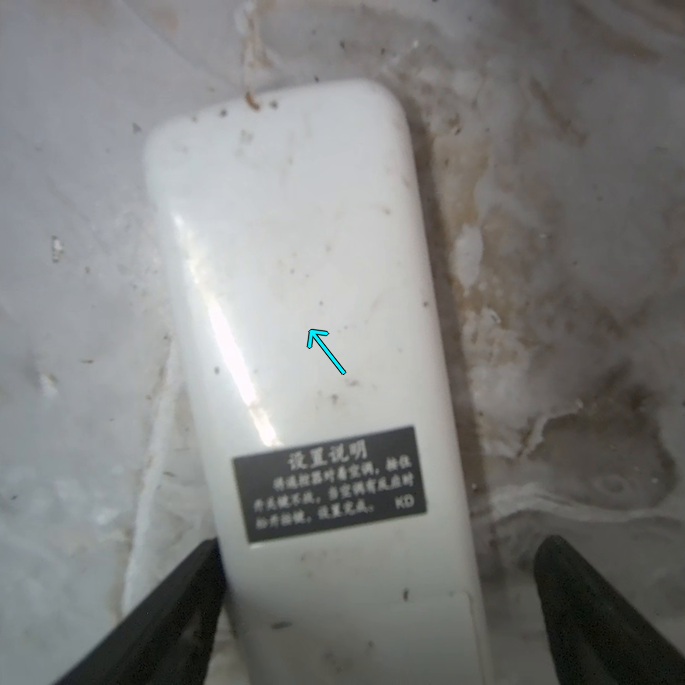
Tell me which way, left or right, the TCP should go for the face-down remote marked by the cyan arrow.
left
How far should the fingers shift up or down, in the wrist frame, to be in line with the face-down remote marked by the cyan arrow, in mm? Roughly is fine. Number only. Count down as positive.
-55
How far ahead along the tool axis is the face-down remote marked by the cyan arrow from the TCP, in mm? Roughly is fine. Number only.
7
